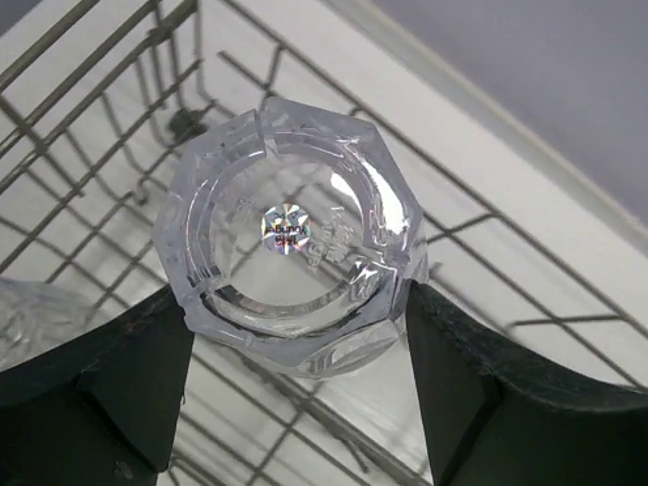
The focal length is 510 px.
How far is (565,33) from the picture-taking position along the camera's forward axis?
16.36 inches

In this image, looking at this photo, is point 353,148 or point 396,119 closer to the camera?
point 353,148

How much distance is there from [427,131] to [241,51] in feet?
0.642

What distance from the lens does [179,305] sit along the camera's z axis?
130 millimetres

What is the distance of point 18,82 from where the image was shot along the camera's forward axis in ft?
1.399

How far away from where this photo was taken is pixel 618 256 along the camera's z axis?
0.528 m

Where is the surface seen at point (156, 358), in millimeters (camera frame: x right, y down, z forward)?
(-37, 26, 113)

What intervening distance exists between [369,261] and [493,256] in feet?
1.274

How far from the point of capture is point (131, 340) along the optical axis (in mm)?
100

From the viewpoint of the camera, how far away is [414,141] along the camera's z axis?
0.501 metres

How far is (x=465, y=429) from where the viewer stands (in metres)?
0.091

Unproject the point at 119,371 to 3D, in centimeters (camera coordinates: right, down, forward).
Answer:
(-3.7, 2.3, 9.3)

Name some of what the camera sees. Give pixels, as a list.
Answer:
- small clear textured glass [291, 239]

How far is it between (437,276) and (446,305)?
1.193 feet

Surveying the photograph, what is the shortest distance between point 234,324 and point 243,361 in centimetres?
30.4

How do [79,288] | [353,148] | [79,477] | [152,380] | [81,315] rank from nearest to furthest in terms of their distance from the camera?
[79,477] → [152,380] → [353,148] → [81,315] → [79,288]

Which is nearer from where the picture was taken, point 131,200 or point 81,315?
point 81,315

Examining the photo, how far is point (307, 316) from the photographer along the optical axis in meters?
0.135
